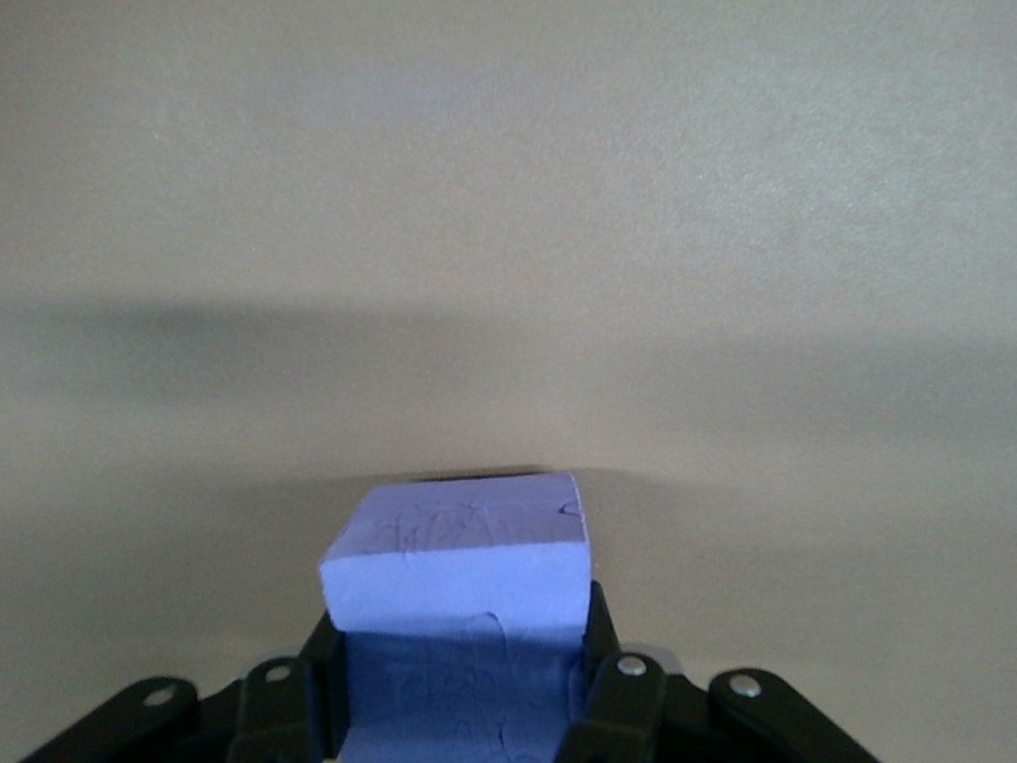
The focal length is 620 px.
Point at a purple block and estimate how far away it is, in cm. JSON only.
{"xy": [456, 580], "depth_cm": 12.6}
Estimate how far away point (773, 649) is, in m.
0.206
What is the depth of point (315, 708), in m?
0.109
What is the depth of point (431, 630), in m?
0.128
